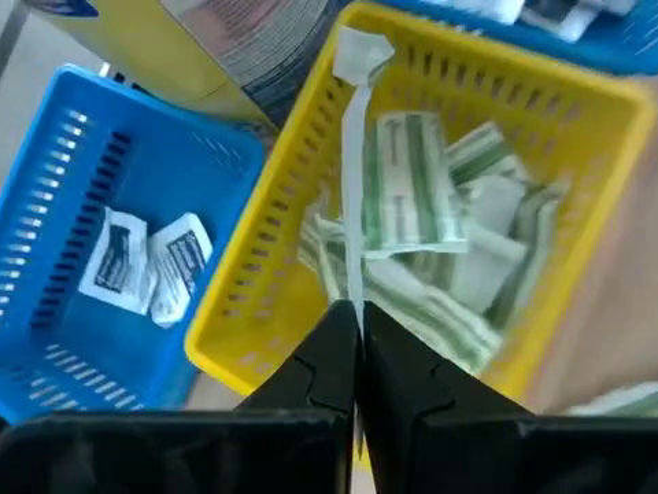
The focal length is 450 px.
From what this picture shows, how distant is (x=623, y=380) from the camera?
18.5 cm

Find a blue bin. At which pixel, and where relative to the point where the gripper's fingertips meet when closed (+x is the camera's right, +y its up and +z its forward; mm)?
[29, 247], offset (-158, 20, 107)

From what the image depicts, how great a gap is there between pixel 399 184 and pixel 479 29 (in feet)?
0.200

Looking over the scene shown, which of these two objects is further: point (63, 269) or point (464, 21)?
point (63, 269)

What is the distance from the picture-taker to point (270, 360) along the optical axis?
0.618ft

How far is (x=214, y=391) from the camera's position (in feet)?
0.741

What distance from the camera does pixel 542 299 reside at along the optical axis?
0.147 meters

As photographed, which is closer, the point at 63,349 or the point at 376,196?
the point at 376,196

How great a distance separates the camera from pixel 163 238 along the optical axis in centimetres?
23.4

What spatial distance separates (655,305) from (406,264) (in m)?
0.107

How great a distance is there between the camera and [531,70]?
6.02 inches

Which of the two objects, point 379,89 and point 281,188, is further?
point 379,89

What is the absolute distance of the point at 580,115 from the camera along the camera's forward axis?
0.160 meters

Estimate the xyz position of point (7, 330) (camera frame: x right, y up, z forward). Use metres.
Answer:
(-0.166, -0.043, 0.223)

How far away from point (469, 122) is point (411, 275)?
0.075 meters

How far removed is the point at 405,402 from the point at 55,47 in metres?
1.680

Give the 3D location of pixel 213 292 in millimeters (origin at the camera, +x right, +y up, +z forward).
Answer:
(-44, -18, 169)

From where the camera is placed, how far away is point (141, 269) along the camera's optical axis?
23.4 cm

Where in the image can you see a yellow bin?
[591,96]
